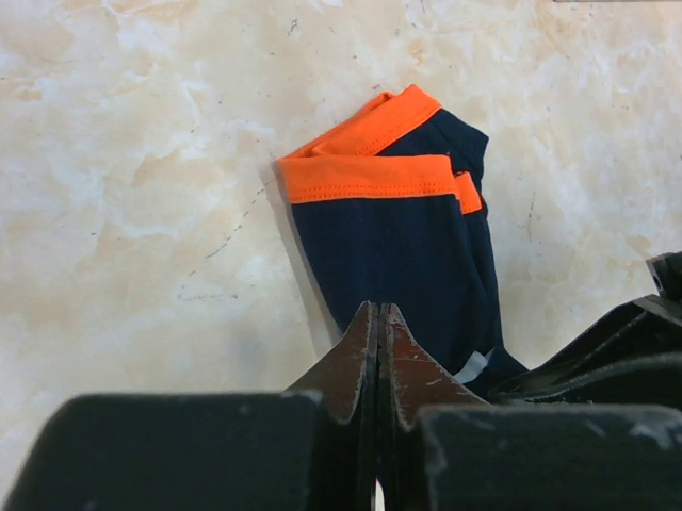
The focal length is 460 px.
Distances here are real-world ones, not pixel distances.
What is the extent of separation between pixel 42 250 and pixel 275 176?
3.63 inches

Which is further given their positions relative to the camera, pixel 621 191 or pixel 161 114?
pixel 621 191

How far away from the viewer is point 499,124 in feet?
0.90

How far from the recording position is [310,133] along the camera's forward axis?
22.0 centimetres

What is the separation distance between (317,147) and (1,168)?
11.8 centimetres

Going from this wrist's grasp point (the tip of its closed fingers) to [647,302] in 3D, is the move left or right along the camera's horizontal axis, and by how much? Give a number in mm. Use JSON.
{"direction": "right", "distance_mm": 118}

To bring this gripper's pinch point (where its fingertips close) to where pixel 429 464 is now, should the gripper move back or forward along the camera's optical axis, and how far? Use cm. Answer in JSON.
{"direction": "back", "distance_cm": 11.7}

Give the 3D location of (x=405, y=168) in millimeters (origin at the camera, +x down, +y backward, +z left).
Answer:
(-42, -221, -31)

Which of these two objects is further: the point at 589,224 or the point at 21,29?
the point at 589,224

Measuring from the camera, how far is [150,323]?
0.595ft

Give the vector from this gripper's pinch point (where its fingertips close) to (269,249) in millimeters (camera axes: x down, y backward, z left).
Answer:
(-22, -55, 44)

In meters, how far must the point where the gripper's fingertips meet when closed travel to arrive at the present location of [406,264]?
0.07

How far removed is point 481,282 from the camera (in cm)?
22.9

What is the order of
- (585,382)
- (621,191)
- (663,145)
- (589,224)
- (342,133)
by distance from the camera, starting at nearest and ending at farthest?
(585,382) < (342,133) < (589,224) < (621,191) < (663,145)

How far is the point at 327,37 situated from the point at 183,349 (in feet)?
0.53

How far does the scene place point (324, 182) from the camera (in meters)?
0.21

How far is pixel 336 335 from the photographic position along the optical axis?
0.21 m

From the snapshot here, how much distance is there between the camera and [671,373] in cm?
12.8

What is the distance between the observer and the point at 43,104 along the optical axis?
0.18 m

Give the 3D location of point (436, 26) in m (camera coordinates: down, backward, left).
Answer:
(-0.134, -0.263, -0.056)

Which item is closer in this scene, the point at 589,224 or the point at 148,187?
the point at 148,187

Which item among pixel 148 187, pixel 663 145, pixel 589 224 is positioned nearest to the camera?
pixel 148 187

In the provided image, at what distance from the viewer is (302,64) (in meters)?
0.22

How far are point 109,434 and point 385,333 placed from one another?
0.275 ft

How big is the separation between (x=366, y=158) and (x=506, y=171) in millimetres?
104

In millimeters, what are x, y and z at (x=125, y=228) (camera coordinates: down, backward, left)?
(-10, -182, 82)

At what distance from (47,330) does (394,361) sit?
0.14 meters
